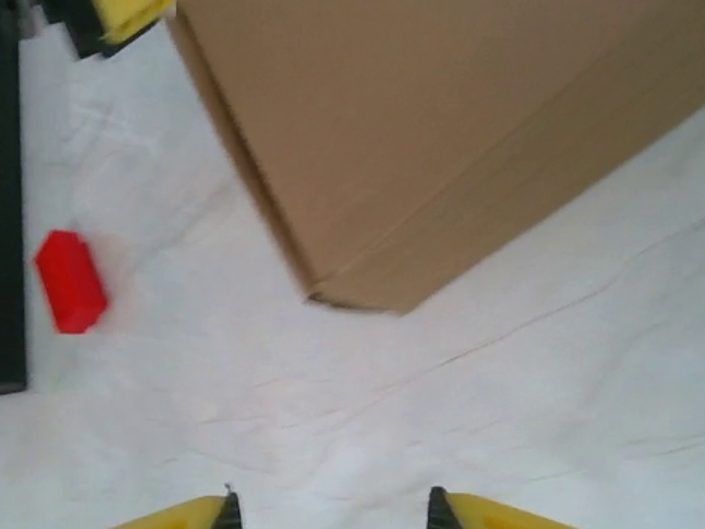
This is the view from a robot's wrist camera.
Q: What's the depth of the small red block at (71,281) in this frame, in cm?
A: 36.5 cm
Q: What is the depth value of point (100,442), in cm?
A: 36.5 cm
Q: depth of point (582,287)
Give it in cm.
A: 20.4 cm
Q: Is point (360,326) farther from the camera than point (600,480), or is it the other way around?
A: Point (360,326)
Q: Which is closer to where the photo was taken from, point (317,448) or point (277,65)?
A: Point (277,65)
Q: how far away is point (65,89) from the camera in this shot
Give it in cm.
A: 43.3 cm
